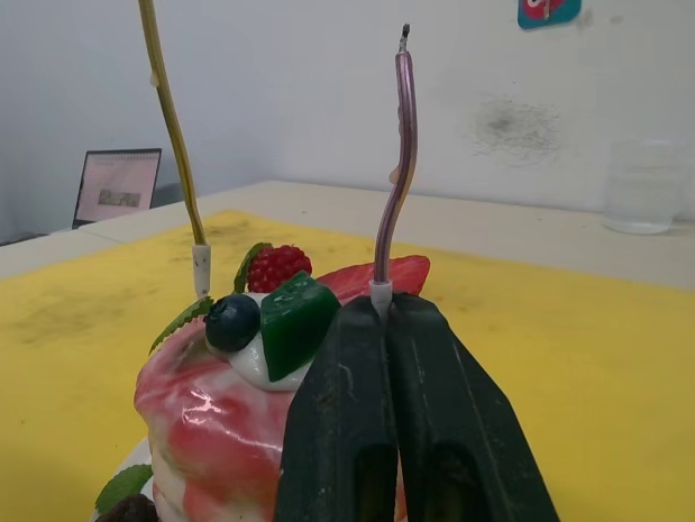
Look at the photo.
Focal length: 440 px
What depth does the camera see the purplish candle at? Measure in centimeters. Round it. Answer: Maybe 9 cm.
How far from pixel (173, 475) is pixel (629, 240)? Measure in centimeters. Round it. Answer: My estimate is 49 cm.
